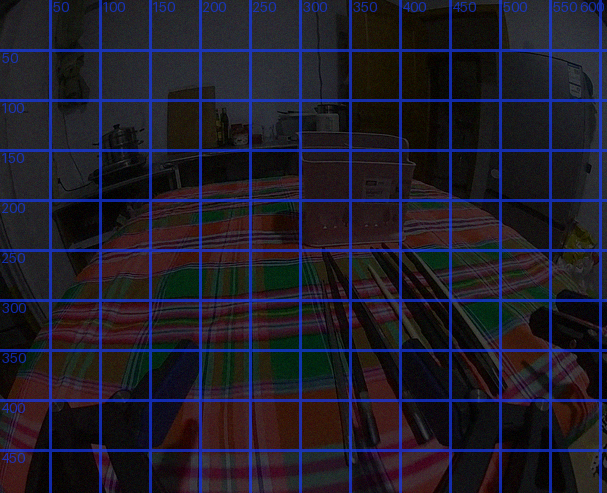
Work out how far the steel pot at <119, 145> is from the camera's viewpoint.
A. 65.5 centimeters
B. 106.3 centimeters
B
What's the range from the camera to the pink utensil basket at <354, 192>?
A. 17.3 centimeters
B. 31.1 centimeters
B
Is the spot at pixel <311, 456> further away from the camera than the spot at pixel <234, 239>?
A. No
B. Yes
A
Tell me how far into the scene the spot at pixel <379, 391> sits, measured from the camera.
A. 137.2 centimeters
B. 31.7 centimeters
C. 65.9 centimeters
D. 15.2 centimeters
D
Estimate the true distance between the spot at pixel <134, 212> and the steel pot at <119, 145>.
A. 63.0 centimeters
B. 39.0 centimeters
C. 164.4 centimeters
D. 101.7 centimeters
B
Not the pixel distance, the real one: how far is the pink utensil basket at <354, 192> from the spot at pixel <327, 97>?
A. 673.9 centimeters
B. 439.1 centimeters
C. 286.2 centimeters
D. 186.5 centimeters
D
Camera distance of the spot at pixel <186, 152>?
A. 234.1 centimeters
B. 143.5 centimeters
B
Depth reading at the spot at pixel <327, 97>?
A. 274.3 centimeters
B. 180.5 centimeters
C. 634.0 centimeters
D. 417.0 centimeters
B
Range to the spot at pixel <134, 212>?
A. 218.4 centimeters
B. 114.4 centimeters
B
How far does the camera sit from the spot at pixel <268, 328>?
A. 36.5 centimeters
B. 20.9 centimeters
B
